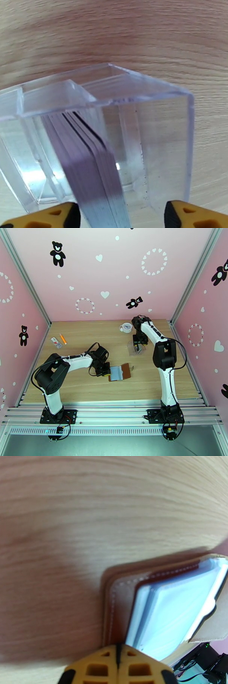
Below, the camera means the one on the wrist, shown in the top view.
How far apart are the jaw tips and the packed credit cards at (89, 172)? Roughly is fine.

32 millimetres

